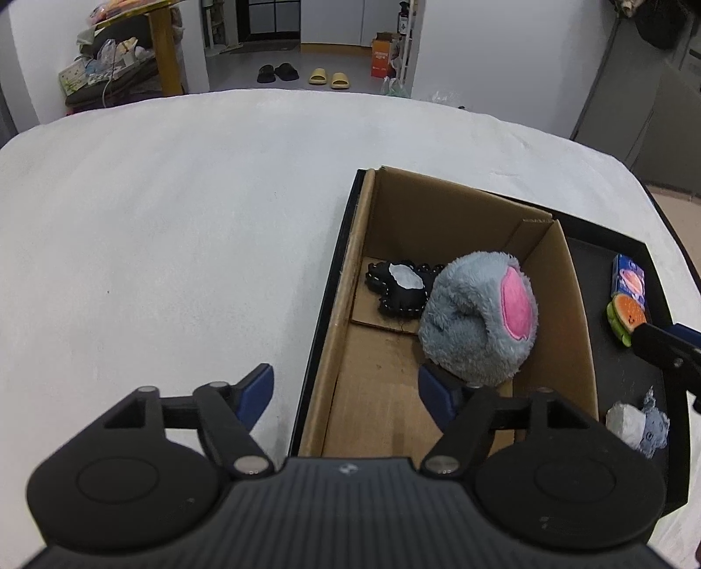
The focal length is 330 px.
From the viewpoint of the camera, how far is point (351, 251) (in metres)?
0.158

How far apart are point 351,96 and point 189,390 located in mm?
520

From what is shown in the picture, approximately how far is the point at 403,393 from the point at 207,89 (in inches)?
69.36

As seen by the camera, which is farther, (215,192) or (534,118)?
(534,118)

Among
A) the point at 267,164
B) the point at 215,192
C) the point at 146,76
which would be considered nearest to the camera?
the point at 215,192

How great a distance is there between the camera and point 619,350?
233 millimetres

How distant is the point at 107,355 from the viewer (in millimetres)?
212

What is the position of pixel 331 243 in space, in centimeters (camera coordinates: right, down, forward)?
(-1.3, -4.0, 29.2)

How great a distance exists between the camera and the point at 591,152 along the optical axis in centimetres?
47.9

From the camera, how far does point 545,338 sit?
185 millimetres

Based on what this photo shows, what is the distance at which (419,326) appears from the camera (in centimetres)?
20.7

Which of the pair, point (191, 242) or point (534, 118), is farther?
point (534, 118)

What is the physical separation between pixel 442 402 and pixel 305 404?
0.115 metres

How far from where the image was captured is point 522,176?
0.393 m

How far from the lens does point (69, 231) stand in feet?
0.964

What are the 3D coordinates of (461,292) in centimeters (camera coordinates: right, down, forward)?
(6.6, 0.2, 18.1)

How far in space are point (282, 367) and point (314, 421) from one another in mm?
108

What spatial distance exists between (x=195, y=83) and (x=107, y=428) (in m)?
1.698

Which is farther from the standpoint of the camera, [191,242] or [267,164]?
[267,164]

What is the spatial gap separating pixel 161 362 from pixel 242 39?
3031 mm

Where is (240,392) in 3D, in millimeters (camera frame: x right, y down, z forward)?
(-35, 35, 102)

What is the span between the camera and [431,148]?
1.348ft

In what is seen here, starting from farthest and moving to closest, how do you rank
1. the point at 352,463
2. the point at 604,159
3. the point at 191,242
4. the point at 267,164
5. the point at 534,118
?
the point at 534,118 > the point at 604,159 > the point at 267,164 > the point at 191,242 > the point at 352,463
